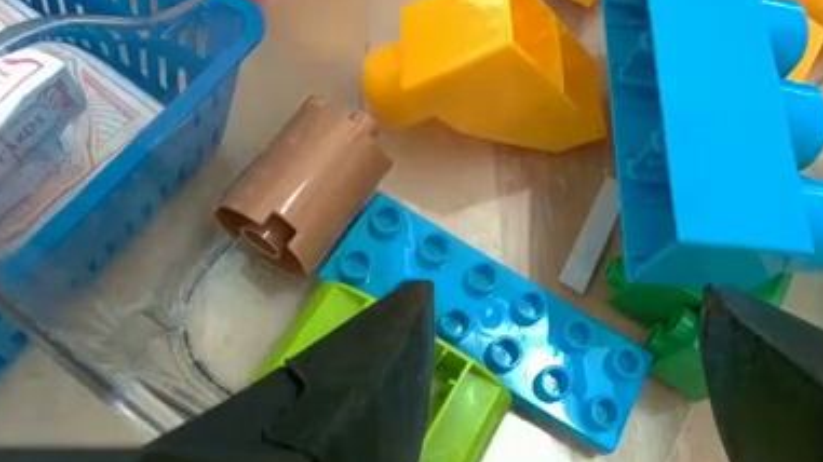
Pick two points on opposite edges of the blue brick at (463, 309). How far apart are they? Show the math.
True size ≈ 9.5 cm
Opposite edges: (345, 239), (629, 408)
Size in the image = √((629 - 345)² + (408 - 239)²) = 330 px
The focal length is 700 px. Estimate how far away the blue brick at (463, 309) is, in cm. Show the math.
Distance = focal length × true size / size in the image = 700 × 9.5 / 330 = 20.2 cm
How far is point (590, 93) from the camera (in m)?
0.230
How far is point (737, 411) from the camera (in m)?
0.092
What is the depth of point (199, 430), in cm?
6.1
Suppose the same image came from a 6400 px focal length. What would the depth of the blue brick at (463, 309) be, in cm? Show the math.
Distance = focal length × true size / size in the image = 6400 × 9.5 / 330 = 184.2 cm
